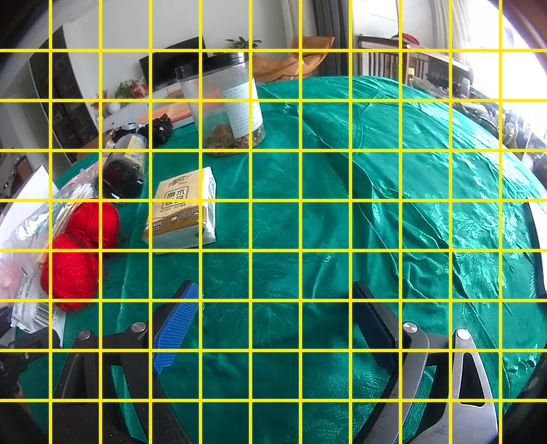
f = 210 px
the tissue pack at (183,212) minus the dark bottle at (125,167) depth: -0.042 m
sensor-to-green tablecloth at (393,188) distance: 0.161 m
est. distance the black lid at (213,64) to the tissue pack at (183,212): 0.145 m
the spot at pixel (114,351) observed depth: 0.054 m
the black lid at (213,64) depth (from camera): 0.153 m
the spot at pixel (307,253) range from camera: 0.134 m
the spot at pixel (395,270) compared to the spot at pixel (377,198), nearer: the spot at pixel (395,270)
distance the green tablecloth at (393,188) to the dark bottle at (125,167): 0.270 m
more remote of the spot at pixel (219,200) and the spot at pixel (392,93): the spot at pixel (392,93)
